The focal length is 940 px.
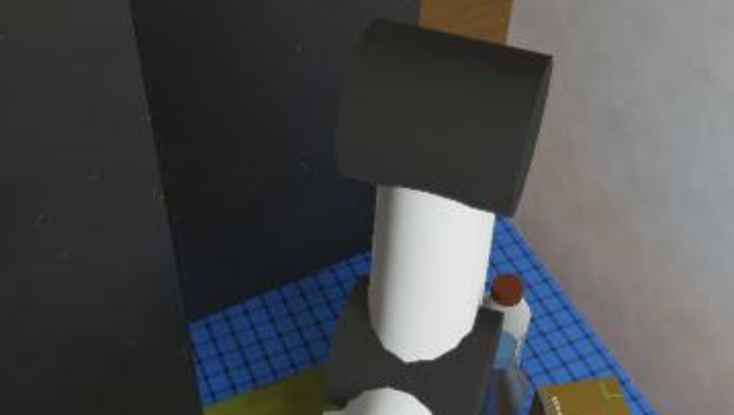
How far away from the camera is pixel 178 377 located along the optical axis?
0.60 m

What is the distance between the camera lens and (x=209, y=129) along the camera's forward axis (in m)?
0.82

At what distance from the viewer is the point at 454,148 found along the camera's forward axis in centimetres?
35.1

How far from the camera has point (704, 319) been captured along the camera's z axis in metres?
0.98
